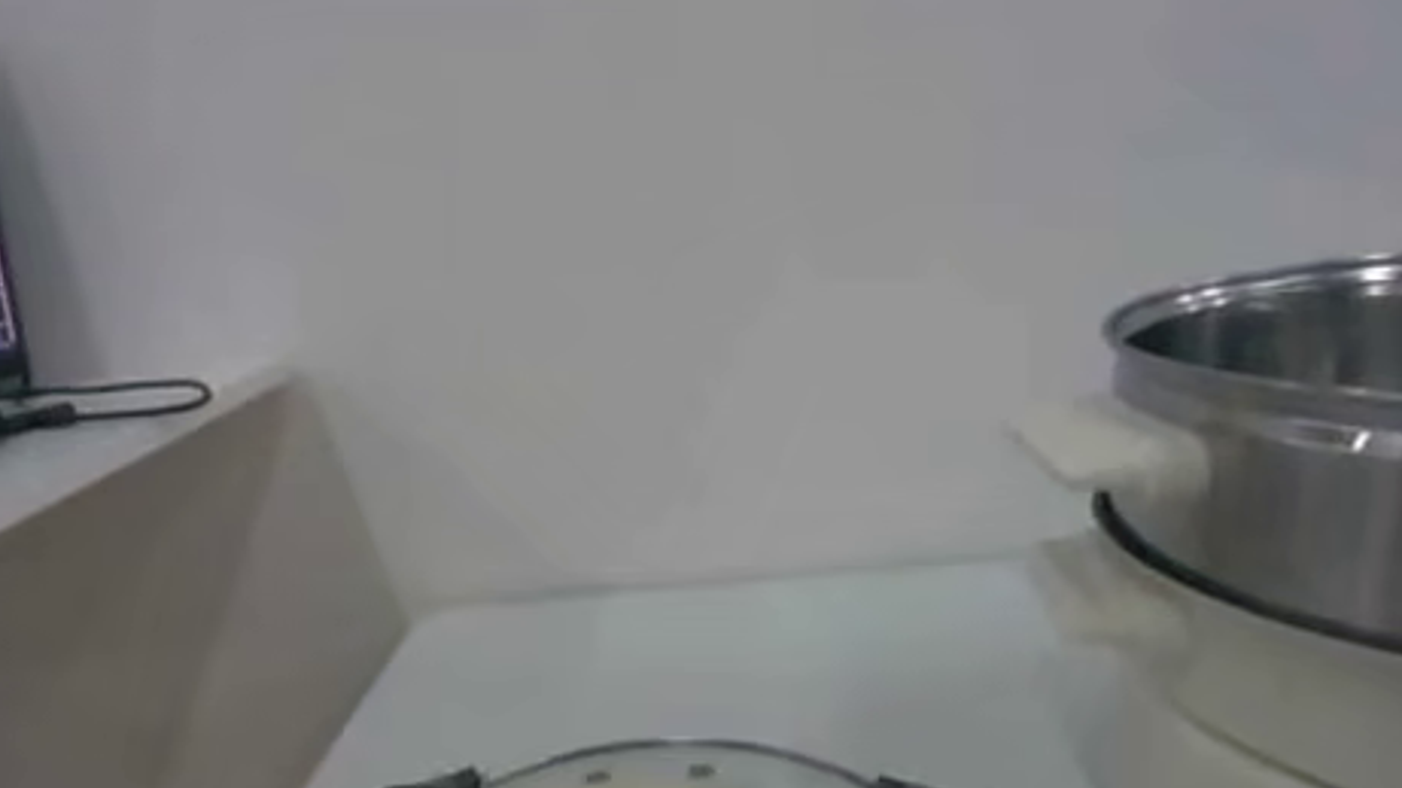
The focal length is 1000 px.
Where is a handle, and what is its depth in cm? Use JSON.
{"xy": [1099, 442], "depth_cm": 34.5}
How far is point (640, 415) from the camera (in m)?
0.729
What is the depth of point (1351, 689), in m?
0.300
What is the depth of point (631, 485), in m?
0.746
